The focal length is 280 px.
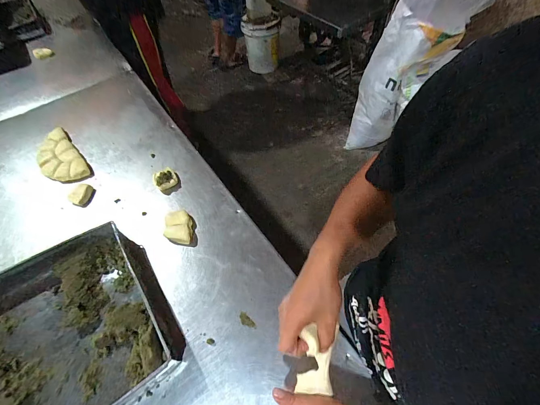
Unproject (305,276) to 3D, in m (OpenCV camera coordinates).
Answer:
(0.048, 0.099, 0.371)

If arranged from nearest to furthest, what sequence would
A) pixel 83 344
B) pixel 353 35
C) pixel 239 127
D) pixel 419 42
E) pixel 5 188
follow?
pixel 83 344, pixel 5 188, pixel 419 42, pixel 353 35, pixel 239 127

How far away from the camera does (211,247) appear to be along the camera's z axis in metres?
0.66

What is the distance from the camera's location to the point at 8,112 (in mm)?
1000

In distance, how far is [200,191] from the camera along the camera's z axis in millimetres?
739

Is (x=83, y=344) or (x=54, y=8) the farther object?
(x=54, y=8)

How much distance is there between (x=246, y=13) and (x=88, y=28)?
3.758 feet

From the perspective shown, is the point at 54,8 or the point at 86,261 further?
the point at 54,8

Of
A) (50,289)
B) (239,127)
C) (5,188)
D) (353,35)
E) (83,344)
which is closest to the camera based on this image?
(83,344)

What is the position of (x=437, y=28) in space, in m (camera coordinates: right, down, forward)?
(0.680, -0.708, 1.123)

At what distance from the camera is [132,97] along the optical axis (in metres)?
1.03

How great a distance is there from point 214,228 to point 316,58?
2128mm

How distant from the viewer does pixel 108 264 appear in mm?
631

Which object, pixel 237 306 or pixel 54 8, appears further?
pixel 54 8

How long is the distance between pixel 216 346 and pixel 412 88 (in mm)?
1351

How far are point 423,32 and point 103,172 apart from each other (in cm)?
132.3

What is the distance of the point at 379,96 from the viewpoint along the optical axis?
142.7 centimetres

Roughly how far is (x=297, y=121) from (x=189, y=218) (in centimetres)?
140.5

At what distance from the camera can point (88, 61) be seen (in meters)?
1.44

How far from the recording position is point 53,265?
2.015ft

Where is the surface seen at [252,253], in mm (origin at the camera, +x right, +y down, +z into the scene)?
(-42, 119, 645)

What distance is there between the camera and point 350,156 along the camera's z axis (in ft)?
5.82

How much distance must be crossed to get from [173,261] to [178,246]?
36 millimetres
